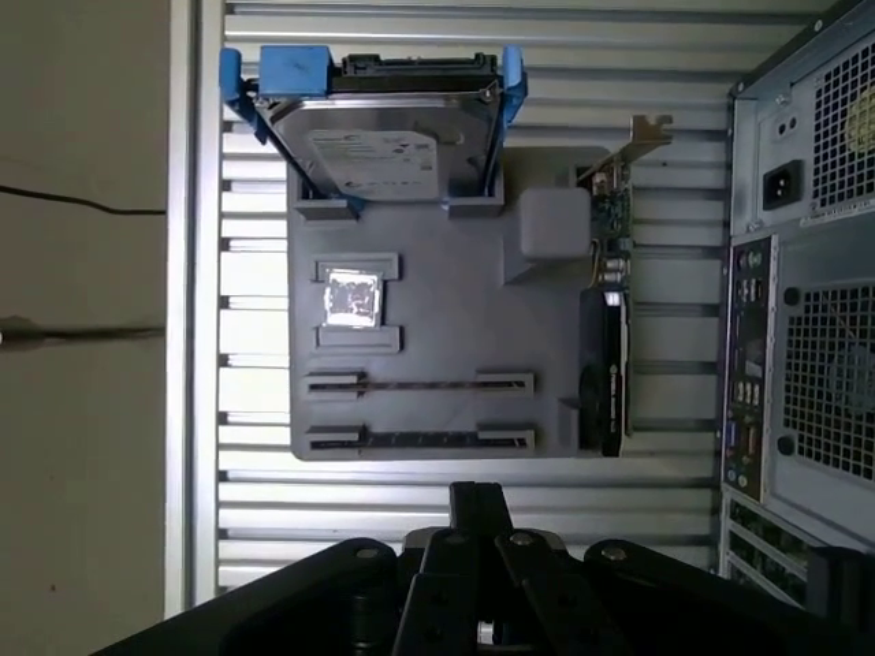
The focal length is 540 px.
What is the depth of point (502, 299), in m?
0.357
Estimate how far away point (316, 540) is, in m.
0.370
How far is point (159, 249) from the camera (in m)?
1.170
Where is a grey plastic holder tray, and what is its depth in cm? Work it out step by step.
Position in the image: (466, 372)
Endpoints: (445, 208), (445, 458)
Apparent span = 458 - 208 = 250 px
Actual span ≈ 16.5 cm
Distance = focal length · actual span / apparent span = 540 · 16.5 / 250 = 35.6 cm
